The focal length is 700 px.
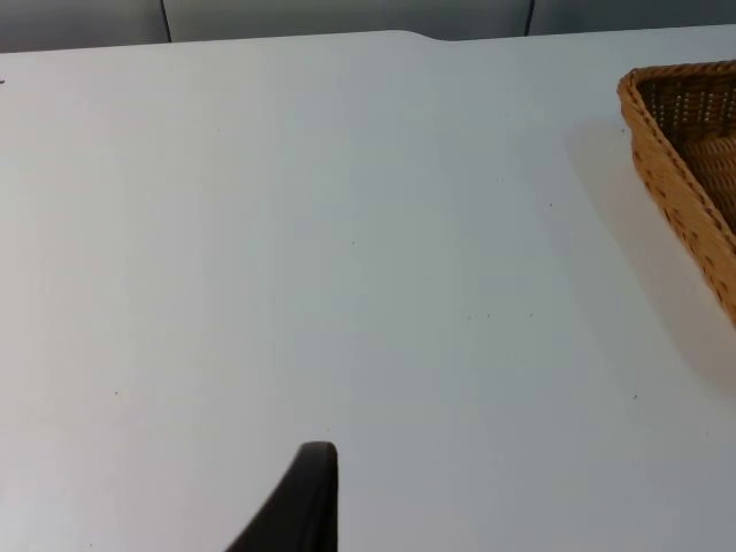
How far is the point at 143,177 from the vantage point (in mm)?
599

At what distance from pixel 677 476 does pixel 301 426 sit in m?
0.230

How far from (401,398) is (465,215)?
183 millimetres

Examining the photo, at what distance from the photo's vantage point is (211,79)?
2.288ft

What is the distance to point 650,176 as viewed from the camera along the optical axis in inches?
22.35

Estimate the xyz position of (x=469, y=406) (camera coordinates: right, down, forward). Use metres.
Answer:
(0.063, 0.076, 0.457)

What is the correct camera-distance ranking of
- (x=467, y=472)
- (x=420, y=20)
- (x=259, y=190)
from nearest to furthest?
(x=467, y=472)
(x=259, y=190)
(x=420, y=20)

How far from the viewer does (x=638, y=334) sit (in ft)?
1.630

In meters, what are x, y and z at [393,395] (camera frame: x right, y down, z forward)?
(0.014, 0.070, 0.461)

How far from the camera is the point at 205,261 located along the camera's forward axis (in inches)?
21.14

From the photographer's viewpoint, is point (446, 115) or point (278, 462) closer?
point (278, 462)

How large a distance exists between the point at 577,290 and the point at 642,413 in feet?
0.348

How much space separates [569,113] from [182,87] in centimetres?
37.2

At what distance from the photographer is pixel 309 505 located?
87mm

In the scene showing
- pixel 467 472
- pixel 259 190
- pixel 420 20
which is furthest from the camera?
pixel 420 20

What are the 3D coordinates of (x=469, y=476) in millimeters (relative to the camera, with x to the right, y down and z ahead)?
(59, 113, 425)

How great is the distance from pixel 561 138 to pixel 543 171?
0.174 feet

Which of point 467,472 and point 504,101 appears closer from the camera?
point 467,472

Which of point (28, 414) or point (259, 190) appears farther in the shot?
point (259, 190)

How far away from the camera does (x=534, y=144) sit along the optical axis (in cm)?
63.8

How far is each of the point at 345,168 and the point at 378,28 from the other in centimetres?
27.5

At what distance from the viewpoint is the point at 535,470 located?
428 millimetres

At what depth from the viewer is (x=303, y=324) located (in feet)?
1.636
